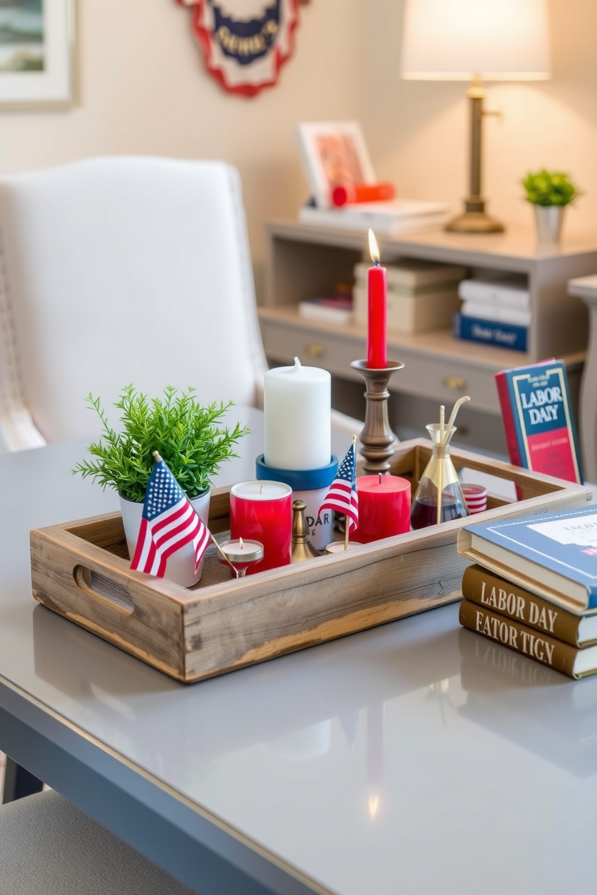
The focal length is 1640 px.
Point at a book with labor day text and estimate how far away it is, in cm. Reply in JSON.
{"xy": [540, 419], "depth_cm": 191.5}
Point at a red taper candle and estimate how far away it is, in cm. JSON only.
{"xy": [376, 310], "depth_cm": 180.3}
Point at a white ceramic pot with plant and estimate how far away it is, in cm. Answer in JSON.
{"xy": [176, 449], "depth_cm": 168.6}
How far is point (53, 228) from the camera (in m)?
2.663
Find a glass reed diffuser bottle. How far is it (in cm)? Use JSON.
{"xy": [439, 477], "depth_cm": 178.1}
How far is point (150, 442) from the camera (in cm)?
169.3
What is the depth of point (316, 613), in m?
1.607
